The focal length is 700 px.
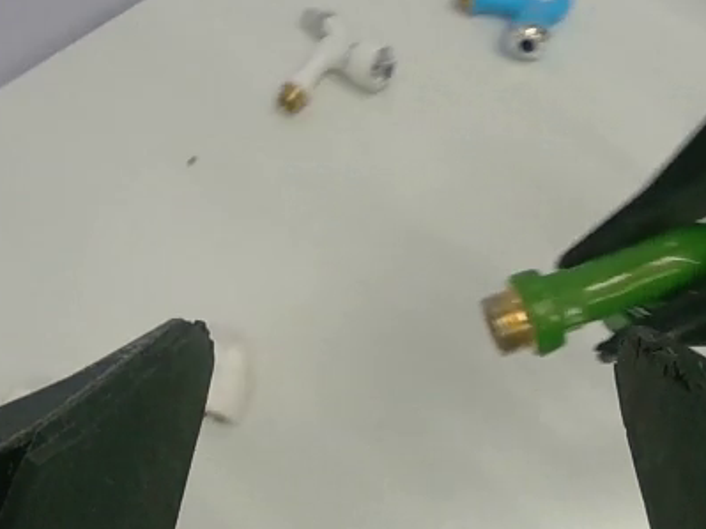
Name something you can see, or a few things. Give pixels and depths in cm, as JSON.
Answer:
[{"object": "white faucet", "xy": [329, 57], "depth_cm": 60.8}, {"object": "blue faucet", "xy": [519, 4], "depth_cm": 63.3}]

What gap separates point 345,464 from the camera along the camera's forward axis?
1.530ft

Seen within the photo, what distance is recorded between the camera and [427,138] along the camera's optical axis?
588 millimetres

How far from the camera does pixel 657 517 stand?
0.119 metres

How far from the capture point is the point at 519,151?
580 mm

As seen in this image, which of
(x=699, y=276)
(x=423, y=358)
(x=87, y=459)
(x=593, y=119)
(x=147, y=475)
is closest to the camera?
(x=87, y=459)

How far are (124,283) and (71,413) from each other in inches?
17.87

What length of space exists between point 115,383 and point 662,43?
665 millimetres

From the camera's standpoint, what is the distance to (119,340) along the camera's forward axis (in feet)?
1.684

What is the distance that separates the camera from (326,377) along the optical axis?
494 mm

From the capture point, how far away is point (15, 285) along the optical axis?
53.5 centimetres

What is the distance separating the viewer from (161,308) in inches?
20.60

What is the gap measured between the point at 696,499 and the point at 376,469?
1.238ft

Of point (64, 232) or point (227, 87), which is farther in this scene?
point (227, 87)

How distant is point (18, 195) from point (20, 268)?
2.61 inches

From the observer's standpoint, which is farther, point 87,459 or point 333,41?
point 333,41

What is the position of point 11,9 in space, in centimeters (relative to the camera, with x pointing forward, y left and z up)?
(59.0, 27.7, 20.8)

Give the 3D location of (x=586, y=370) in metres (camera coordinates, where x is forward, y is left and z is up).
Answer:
(0.489, -0.169, -0.077)
